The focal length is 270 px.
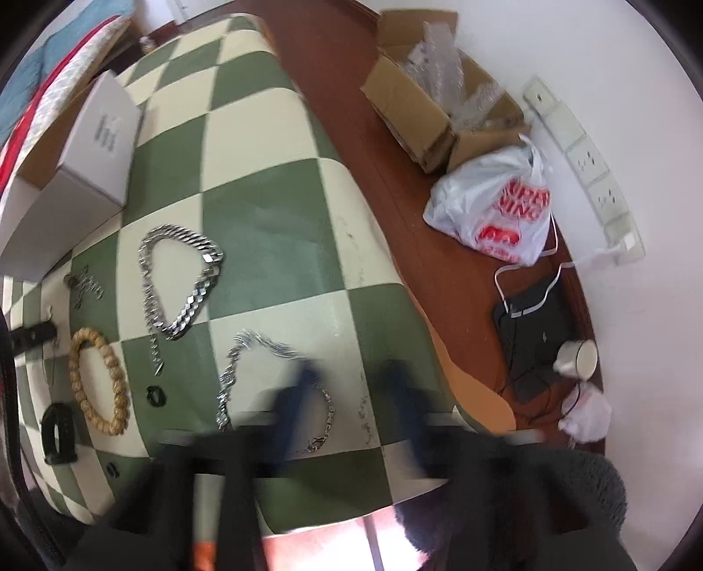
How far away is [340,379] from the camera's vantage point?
12.7cm

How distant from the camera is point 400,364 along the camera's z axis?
0.13m

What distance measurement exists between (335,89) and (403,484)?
3.117ft

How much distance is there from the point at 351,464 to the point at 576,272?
702 mm

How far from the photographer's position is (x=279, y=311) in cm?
13.1

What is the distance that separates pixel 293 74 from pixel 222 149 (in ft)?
2.88

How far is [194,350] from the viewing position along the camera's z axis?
0.422 feet

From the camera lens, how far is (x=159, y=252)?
0.446 feet

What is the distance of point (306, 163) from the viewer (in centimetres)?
14.2

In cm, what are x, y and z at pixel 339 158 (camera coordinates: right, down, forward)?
(-0.6, -8.6, 15.3)

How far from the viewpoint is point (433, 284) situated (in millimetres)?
584

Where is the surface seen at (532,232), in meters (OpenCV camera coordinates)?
(0.373, -0.133, 0.450)

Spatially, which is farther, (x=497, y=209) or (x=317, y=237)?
(x=497, y=209)

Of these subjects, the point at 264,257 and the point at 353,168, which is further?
the point at 353,168

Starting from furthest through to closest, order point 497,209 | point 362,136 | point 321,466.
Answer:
point 362,136 > point 497,209 > point 321,466

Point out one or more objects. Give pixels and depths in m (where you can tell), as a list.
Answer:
- cardboard box [430, 109]: 0.436 m
- black band [59, 434]
- thick silver chain [180, 280]
- plastic bag [496, 211]: 0.445 m
- cup [578, 357]: 0.440 m

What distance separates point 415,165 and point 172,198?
632mm

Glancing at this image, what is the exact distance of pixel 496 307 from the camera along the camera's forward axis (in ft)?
1.84
